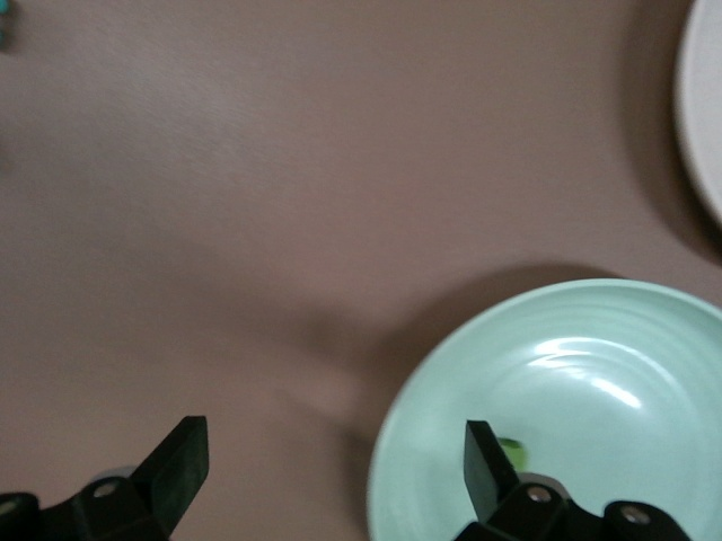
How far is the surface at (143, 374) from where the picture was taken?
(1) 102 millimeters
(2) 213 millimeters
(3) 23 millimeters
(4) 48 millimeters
2
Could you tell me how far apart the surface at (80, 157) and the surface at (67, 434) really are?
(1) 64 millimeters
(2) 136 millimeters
2
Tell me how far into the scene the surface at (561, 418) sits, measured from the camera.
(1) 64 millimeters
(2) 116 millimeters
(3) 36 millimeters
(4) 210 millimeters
4
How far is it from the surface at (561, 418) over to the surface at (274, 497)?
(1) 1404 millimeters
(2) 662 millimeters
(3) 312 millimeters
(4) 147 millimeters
4
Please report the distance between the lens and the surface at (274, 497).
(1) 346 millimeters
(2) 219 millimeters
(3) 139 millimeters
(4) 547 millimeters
2
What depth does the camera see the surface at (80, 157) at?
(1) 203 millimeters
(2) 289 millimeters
1
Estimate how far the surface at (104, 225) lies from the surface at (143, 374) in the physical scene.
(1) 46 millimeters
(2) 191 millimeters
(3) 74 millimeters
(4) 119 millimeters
3
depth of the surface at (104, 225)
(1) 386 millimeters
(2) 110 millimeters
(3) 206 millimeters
3
